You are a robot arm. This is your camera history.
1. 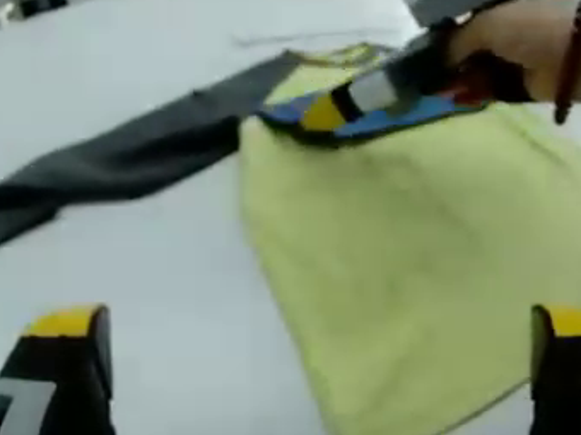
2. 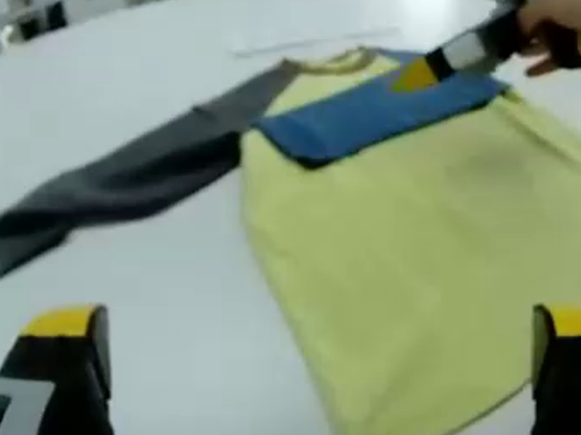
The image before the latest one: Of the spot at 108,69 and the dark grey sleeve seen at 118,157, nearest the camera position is the dark grey sleeve seen at 118,157.
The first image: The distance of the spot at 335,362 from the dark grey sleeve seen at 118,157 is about 24.4 cm.
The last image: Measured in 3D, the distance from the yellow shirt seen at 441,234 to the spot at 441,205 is 3.0 cm.
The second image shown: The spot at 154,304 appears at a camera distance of 22.4 cm.
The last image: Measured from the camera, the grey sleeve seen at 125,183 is 30.2 cm away.
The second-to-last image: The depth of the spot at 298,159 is 29.7 cm.
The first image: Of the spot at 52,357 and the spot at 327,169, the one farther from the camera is the spot at 327,169.
